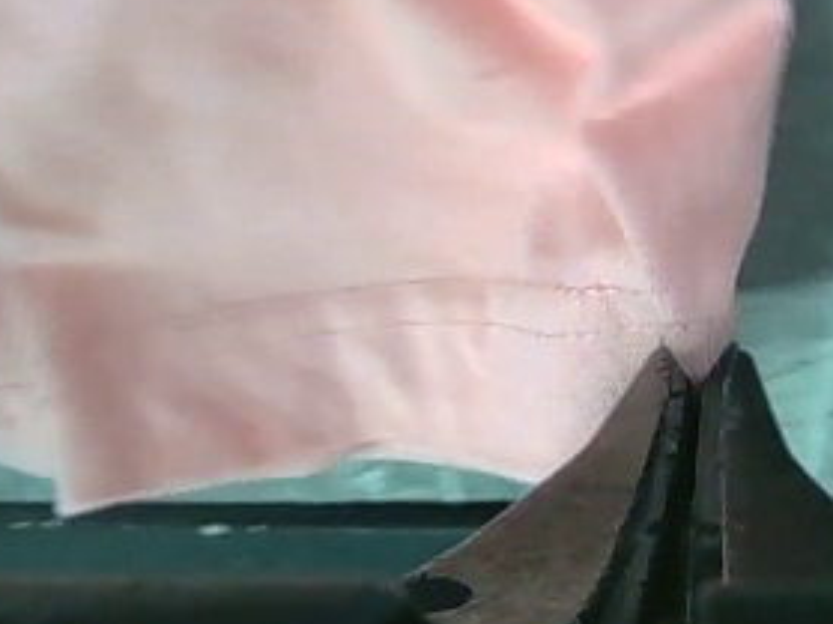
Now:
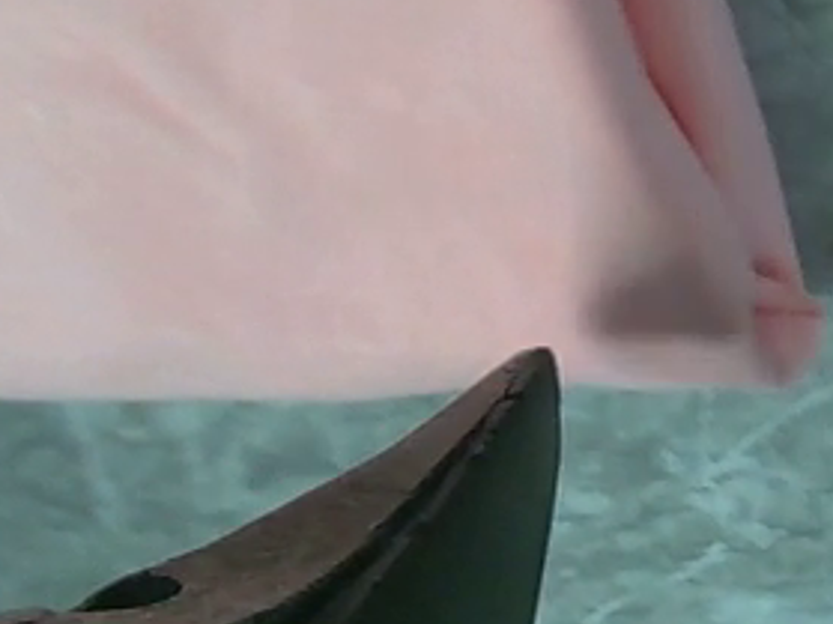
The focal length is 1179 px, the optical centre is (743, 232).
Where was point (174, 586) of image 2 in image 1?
on the gripper
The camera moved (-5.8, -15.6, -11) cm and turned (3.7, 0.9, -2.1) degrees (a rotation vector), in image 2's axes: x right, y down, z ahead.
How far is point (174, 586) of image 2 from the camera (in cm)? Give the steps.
Same point in image 1: it moves with the camera, so can't triangulate
Depth by eye ≈ 7.7 cm
